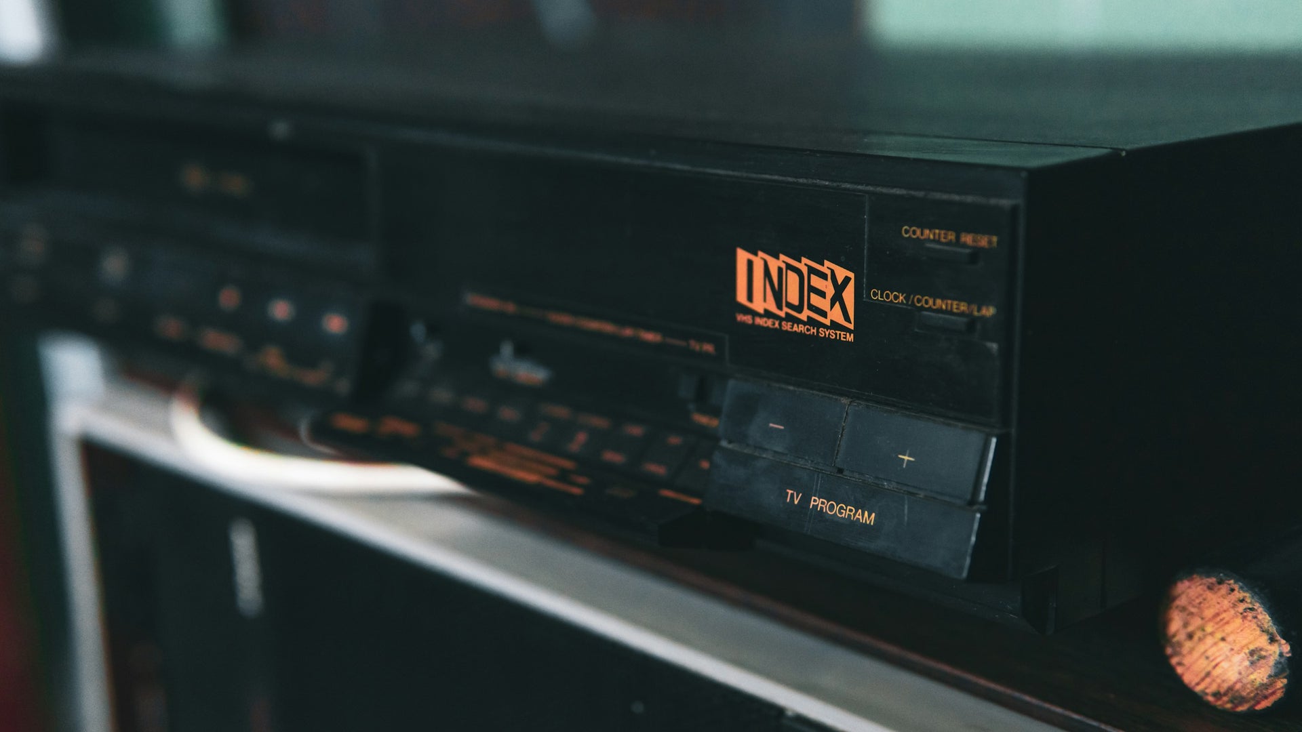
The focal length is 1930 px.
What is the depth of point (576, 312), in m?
0.354
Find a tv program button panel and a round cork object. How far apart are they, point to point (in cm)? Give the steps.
Tv program button panel: pixel (844, 512), depth ≈ 30.9 cm
Round cork object: pixel (1225, 644), depth ≈ 31.4 cm
Offset across the image ≈ 6.6 cm
Depth offset = 31.4 - 30.9 = 0.5 cm
Total distance = √(offset across the image² + depth offset²) = √(6.6² + 0.5²) = 6.6 cm
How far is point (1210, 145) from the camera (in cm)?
30.6
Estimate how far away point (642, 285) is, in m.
0.340
